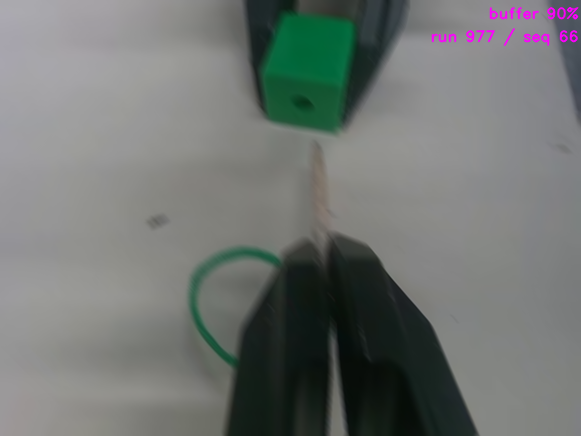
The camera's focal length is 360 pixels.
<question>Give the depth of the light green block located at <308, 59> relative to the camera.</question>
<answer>The distance between the lens and the light green block located at <308, 59> is 122 mm.</answer>
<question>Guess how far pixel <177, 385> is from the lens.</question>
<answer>The distance between the lens and pixel <177, 385> is 110 mm.</answer>
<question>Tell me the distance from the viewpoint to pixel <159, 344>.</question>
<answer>The camera is separated from pixel <159, 344> by 115 mm.</answer>
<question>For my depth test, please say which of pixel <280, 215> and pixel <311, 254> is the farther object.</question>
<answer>Of pixel <280, 215> and pixel <311, 254>, the camera is farther from pixel <280, 215>.</answer>
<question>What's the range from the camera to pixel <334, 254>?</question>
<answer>Pixel <334, 254> is at a depth of 84 mm.</answer>
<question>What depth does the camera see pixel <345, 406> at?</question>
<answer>Along the camera's viewing axis, pixel <345, 406> is 69 mm out.</answer>
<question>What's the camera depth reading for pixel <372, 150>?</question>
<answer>From the lens, pixel <372, 150> is about 137 mm away.</answer>
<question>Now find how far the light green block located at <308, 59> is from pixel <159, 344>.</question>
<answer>Going straight from pixel <159, 344> to the light green block located at <308, 59> covers 107 mm.</answer>
